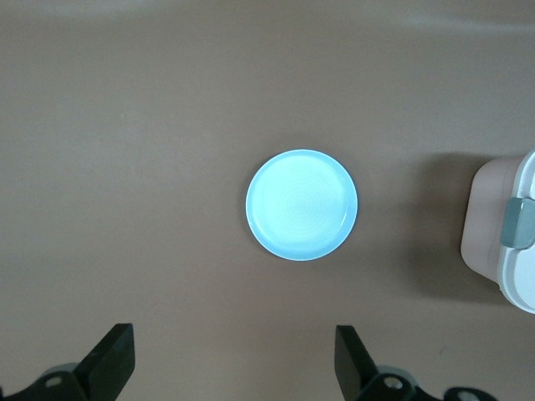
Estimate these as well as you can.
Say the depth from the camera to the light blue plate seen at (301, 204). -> About 58.4 centimeters.
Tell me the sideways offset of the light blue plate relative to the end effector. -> 8.8 centimeters to the right.
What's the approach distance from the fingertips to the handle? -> About 27.1 centimeters.
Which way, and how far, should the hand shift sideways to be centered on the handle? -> 34.6 centimeters to the right.
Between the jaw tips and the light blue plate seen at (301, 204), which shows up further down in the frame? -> The jaw tips.
